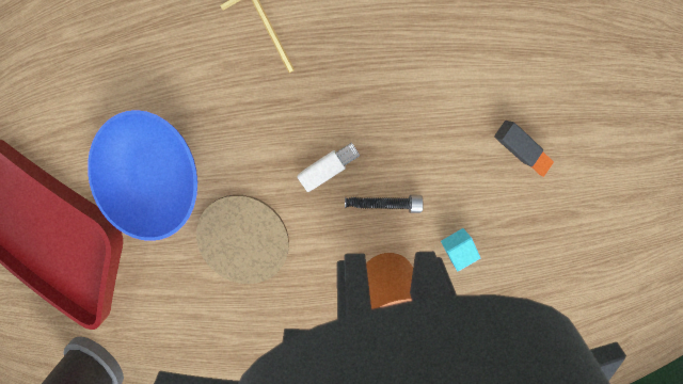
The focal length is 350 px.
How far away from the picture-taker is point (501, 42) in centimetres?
25.6

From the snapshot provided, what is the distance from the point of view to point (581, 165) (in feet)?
0.94

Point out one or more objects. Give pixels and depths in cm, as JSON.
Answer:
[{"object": "bowl", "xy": [142, 175], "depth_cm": 28.0}, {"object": "cube", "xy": [460, 249], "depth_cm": 28.1}, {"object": "plug", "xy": [327, 166], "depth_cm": 27.1}, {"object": "tray", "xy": [57, 241], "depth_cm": 29.9}, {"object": "hex key", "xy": [268, 29], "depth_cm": 24.8}, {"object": "bolt", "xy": [387, 203], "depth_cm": 28.1}]

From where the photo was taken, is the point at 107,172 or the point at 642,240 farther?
the point at 642,240

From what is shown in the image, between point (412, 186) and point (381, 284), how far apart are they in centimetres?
8.8

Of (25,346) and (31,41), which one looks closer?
(31,41)

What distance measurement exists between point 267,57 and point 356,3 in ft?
0.27

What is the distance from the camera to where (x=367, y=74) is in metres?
0.26

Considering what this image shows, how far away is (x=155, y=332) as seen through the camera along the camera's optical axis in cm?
33.3

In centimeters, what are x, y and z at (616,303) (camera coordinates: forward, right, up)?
(33.6, 35.0, -14.2)

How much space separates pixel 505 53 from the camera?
10.18 inches

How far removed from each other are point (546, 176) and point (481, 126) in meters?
0.09

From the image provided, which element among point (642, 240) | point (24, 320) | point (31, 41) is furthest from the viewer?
point (24, 320)

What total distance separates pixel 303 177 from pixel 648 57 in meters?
0.38

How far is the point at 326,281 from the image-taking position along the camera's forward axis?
1.030ft

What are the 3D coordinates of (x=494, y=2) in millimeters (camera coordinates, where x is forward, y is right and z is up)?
(246, 128, 159)

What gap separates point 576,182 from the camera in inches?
11.46

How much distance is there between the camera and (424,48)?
10.17 inches
